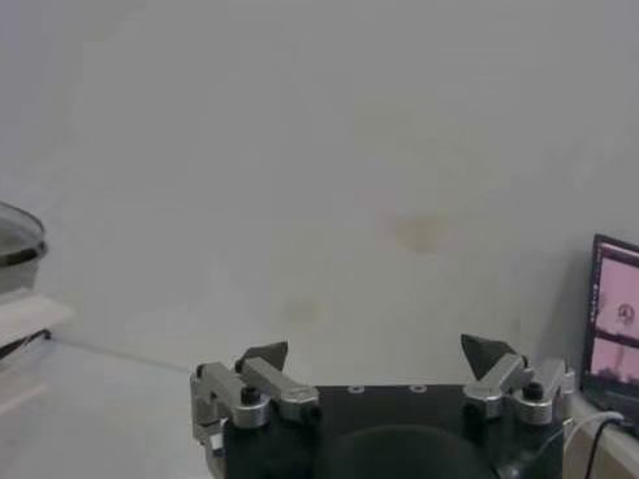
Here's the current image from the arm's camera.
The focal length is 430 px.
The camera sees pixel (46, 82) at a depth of 67.5 cm.
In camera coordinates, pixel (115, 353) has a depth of 70.1 cm.
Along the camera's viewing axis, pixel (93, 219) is 69.2 cm out.
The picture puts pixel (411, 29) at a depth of 68.2 cm.
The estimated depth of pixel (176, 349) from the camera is 70.9 cm.
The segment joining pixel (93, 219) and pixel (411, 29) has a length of 58.4 cm.
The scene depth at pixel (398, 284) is 71.6 cm.
